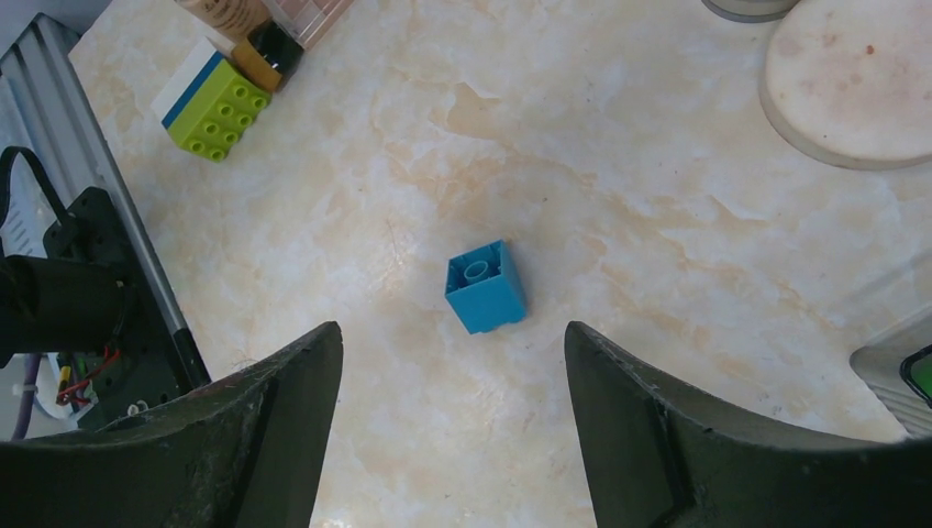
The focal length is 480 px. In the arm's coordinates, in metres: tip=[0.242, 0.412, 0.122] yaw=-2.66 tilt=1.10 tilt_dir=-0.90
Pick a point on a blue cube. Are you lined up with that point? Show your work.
Blue cube: at (487, 301)
Going straight down, the gripper lands at: (526, 344)
Offset right in the picture ≈ -0.014 m
Offset up in the picture ≈ 0.019 m
Picture right, in the arm's axes = (cos(yaw), sin(yaw)) = (cos(-2.66), sin(-2.66)) = (-0.886, -0.463)
Picture up, in the arm's axes = (-sin(yaw), cos(yaw)) = (0.463, -0.886)
Move = offset right * picture right + offset up * picture up = -0.014 * (-0.886, -0.463) + 0.019 * (0.463, -0.886) = (0.021, -0.010) m
Goal = tip + move = (0.242, 0.412) + (0.021, -0.010) = (0.263, 0.402) m
Distance to move = sqrt(0.021^2 + (-0.010)^2) = 0.023 m
Lined up (within 0.02 m)? 0.023 >= 0.02, so no
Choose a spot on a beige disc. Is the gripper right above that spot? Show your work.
Beige disc: at (845, 83)
Going straight down, the gripper lands at: (526, 344)
Offset right in the picture ≈ 0.146 m
Offset up in the picture ≈ 0.107 m
Picture right, in the arm's axes = (cos(yaw), sin(yaw)) = (cos(-2.66), sin(-2.66)) = (-0.886, -0.463)
Picture up, in the arm's axes = (-sin(yaw), cos(yaw)) = (0.463, -0.886)
Move = offset right * picture right + offset up * picture up = 0.146 * (-0.886, -0.463) + 0.107 * (0.463, -0.886) = (-0.080, -0.162) m
Goal = tip + move = (0.242, 0.412) + (-0.080, -0.162) = (0.162, 0.250) m
Distance to move = sqrt((-0.080)^2 + (-0.162)^2) = 0.181 m
Lined up (within 0.02 m)? 0.181 >= 0.02, so no
